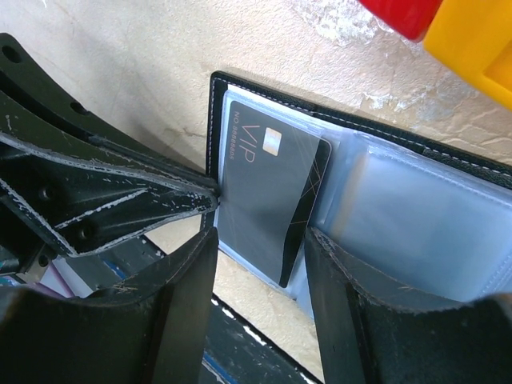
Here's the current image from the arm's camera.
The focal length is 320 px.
With pixel columns counted from the left edge, is the centre column minus the yellow bin located at (x=468, y=36)'s column positive or negative?
=> negative
Relative to the yellow bin located at (x=468, y=36), is steering to the right a move away from or toward it?
=> toward
